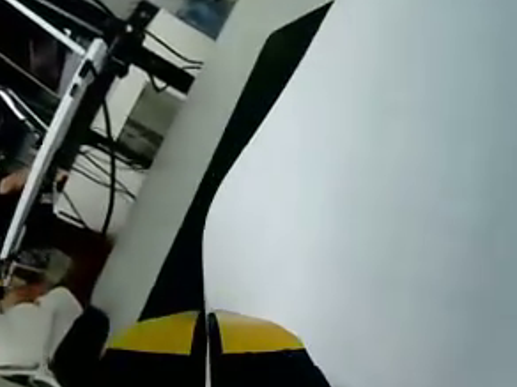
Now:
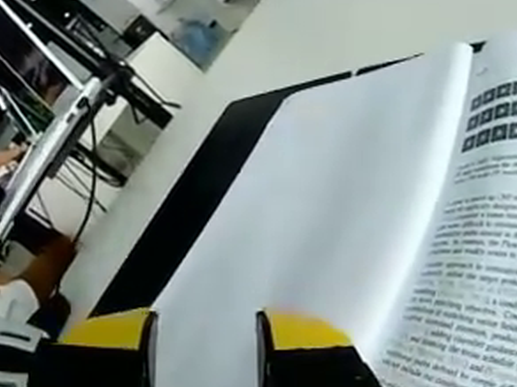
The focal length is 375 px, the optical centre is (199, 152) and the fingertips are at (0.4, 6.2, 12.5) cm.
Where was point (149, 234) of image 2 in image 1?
[194, 208]
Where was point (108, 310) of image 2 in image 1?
[158, 310]
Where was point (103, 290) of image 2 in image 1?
[152, 284]
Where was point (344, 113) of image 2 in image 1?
out of view
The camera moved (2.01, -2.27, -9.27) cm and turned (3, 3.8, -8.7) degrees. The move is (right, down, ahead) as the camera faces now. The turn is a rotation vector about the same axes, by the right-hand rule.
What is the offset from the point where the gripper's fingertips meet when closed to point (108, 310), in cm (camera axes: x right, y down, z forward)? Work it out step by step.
Same point in image 1: (158, 310)
Lens distortion: too large to triangulate
Depth ~ 31.7 cm
Right of the camera ~ -8.3 cm
Down from the camera ~ 14.6 cm
Offset = (right, down, depth) - fingertips = (-8.3, 14.6, 31.7) - (0.4, 6.2, 12.5) = (-8.7, 8.4, 19.2) cm
Would closing now pinch that exact spot? no
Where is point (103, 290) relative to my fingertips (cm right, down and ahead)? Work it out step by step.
Same point in image 1: (152, 284)
Lens distortion: too large to triangulate
Depth ~ 35.9 cm
Right of the camera ~ -9.9 cm
Down from the camera ~ 14.3 cm
Offset = (right, down, depth) - fingertips = (-9.9, 14.3, 35.9) - (0.4, 6.2, 12.5) = (-10.3, 8.1, 23.4) cm
Would closing now pinch that exact spot? no
